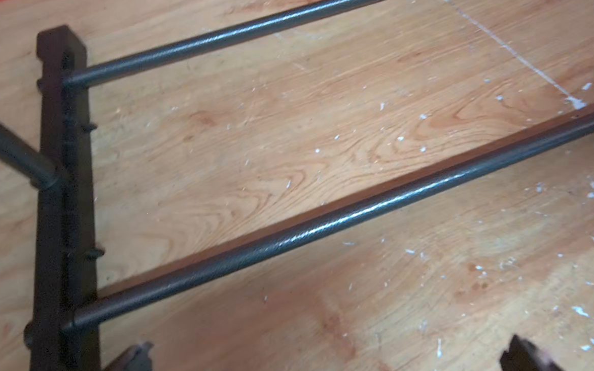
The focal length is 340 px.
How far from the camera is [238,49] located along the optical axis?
0.312 m

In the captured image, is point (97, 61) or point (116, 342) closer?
point (116, 342)

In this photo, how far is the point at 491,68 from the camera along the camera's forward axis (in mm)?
275

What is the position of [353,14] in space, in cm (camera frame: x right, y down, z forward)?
(5.5, -15.4, 31.8)

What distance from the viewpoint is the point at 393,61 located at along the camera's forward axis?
0.948 feet

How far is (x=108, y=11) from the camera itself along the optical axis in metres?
0.354

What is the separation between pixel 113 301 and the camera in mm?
207

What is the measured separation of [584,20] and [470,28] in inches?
4.02

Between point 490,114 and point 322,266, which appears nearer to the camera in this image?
point 322,266

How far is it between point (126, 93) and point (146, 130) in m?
0.047

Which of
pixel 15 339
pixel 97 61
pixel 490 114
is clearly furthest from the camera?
pixel 97 61

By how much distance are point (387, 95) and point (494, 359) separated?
0.604ft

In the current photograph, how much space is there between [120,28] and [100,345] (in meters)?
0.273

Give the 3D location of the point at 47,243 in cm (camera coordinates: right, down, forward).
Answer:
(-15.3, 3.2, 22.1)

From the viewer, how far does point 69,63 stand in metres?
0.298

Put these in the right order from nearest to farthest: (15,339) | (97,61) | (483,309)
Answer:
(483,309) → (15,339) → (97,61)

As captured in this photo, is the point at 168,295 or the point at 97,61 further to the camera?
the point at 97,61

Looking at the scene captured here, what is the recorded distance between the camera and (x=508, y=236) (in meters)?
0.215

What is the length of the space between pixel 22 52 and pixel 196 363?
1.068ft

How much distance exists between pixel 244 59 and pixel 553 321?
0.945 feet

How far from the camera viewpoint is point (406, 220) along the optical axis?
227 millimetres

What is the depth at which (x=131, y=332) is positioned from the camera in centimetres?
21.5

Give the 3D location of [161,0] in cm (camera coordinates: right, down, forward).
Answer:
(-14.0, -18.2, 35.5)
